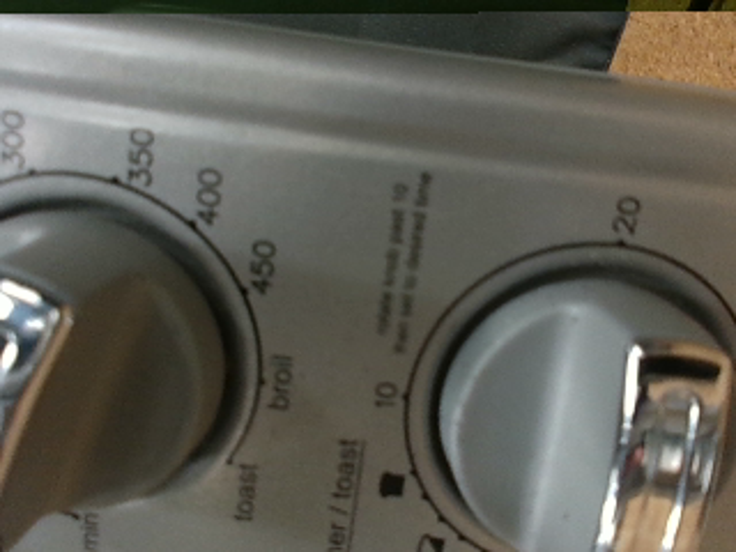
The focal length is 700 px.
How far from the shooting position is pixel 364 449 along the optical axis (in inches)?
3.44

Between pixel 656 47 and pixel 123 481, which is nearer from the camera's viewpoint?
pixel 123 481

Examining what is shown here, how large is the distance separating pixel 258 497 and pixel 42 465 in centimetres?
2.8

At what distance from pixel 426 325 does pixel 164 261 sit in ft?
0.102

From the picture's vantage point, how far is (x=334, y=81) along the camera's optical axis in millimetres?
77

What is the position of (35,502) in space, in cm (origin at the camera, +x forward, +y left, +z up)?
(7.1, 3.5, -2.3)

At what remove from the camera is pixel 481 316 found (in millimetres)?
84

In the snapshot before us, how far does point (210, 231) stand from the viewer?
0.080 metres

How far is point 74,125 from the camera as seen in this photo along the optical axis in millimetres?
78

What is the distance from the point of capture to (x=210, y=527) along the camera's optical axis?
0.090 meters

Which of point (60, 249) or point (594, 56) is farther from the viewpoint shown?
point (594, 56)

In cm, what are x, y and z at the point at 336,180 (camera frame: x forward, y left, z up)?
(7.9, 0.5, 1.1)

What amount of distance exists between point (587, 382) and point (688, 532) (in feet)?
0.054

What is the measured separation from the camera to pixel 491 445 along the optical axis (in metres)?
0.082

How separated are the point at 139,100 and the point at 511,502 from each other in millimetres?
62

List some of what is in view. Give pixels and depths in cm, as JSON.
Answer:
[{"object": "timer knob", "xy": [576, 426], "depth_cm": 7.5}, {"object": "temperature knob", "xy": [93, 346], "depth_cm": 6.8}]

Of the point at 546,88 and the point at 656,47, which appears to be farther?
the point at 656,47

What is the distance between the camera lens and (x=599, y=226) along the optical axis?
0.081 m
